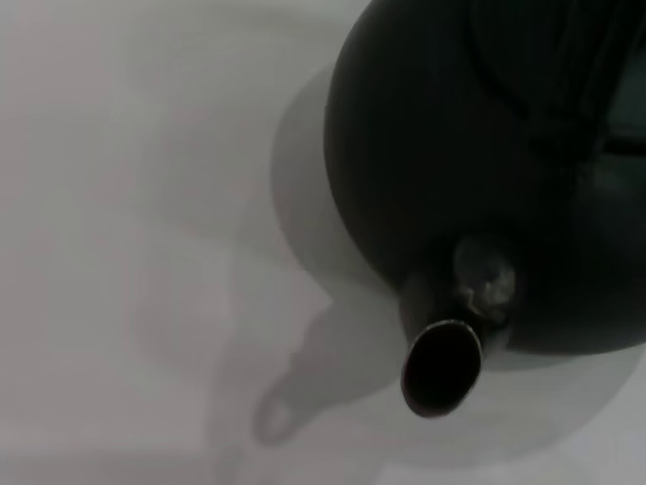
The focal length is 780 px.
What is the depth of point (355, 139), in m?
0.212
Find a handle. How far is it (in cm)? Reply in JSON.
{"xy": [590, 44], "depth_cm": 15.9}
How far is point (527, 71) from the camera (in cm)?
19.3
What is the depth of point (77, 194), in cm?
26.3
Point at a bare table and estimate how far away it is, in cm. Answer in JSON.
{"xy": [101, 222], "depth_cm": 25.8}
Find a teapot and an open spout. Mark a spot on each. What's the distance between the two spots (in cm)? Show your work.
Teapot: at (538, 159), depth ≈ 18.8 cm
Open spout: at (441, 365), depth ≈ 15.6 cm
Difference in the image plane ≈ 5.3 cm
Depth difference = 18.8 - 15.6 = 3.2 cm
Straight-line distance = √(difference in the image plane² + depth difference²) = √(5.3² + 3.2²) = 6.2 cm
